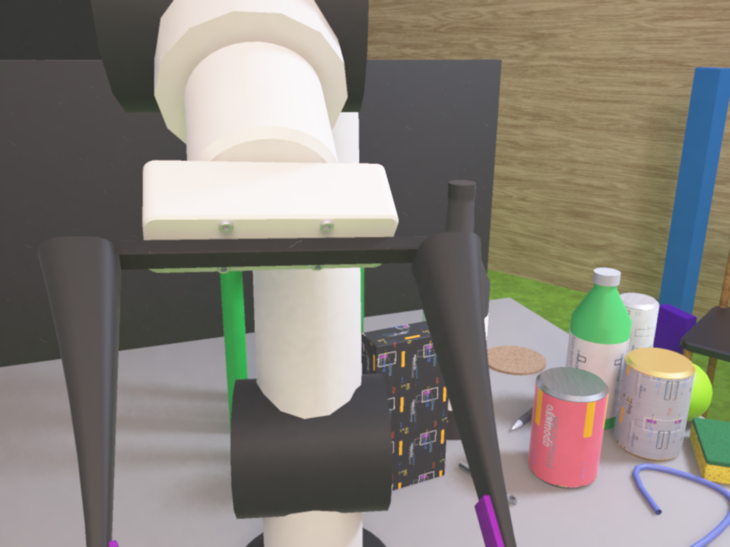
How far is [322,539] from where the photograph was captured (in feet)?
1.67

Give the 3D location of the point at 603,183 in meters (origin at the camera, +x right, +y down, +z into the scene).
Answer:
(1.263, -0.477, 3.627)

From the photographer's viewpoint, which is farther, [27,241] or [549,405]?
[27,241]

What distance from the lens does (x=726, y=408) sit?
2.63 metres

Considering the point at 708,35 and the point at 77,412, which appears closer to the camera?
the point at 77,412

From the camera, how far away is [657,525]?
670mm

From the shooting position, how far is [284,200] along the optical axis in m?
0.23

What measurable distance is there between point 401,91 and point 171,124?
0.93 metres

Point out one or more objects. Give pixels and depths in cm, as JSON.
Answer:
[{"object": "can", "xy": [654, 403], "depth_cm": 74.9}, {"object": "box", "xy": [411, 399], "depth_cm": 69.2}]

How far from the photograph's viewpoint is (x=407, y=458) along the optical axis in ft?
2.34

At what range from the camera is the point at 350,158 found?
48.0 cm

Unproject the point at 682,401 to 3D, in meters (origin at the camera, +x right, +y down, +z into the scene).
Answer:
(0.347, 0.140, 0.748)

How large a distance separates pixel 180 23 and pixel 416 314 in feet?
3.11

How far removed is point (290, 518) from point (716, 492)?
1.572 feet

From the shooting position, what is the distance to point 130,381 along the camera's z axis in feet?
3.10

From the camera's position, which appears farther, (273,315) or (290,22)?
(273,315)

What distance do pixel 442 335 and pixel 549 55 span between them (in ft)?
12.29

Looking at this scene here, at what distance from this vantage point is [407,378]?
682mm
